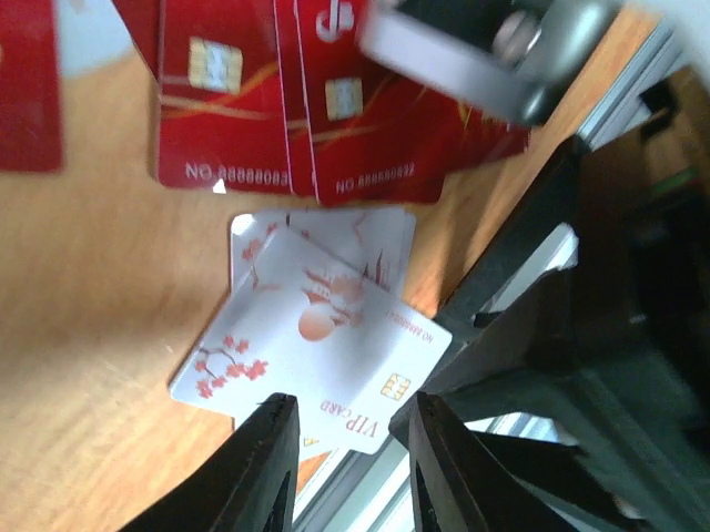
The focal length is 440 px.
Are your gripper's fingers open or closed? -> Open
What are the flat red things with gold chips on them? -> They are red plastic chip cards.
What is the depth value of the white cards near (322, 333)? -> 13.2 centimeters, roughly.
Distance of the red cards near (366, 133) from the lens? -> 11.7 centimeters or so.
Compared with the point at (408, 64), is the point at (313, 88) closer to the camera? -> No.
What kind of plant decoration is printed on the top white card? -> Red blossoms on a branch
